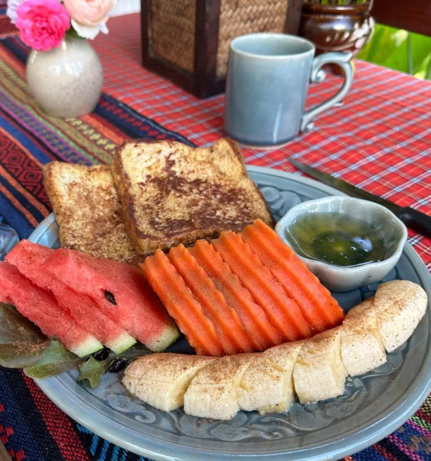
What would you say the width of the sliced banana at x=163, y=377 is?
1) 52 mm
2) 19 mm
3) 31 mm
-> 3
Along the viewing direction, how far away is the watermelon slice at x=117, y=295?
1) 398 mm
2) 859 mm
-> 1
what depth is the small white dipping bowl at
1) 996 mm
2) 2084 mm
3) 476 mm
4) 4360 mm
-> 3
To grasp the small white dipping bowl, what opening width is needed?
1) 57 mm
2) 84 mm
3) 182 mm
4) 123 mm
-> 2
